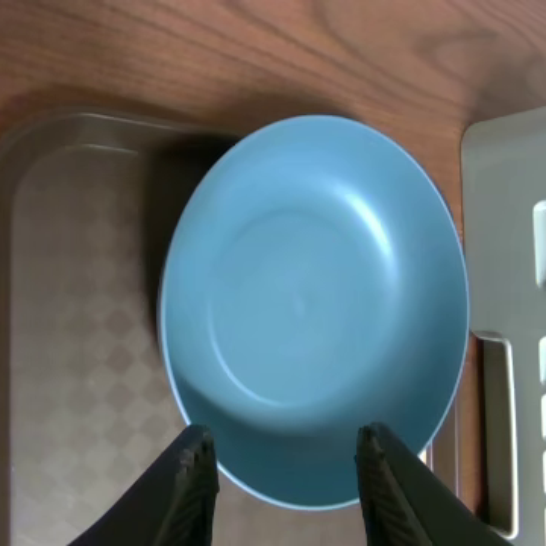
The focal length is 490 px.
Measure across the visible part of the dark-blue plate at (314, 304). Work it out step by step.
Physical size: about 19.6 cm
Opposite edges: (313, 116), (313, 510)
Size in pixels = 510 - 116 = 394 px
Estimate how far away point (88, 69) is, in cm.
23.7
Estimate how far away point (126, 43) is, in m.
0.248
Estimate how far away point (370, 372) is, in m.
0.319
